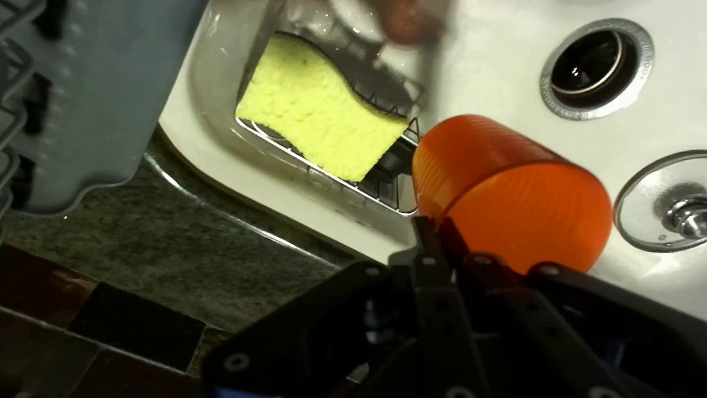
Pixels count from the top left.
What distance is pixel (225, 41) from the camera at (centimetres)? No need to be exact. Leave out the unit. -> 34
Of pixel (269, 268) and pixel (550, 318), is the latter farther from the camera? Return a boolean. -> false
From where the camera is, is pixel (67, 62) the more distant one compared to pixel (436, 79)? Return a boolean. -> false
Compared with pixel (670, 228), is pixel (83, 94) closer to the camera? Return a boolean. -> true
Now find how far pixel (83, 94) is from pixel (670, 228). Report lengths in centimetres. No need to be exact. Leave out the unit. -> 63
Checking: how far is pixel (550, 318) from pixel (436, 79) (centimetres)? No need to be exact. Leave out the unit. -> 39
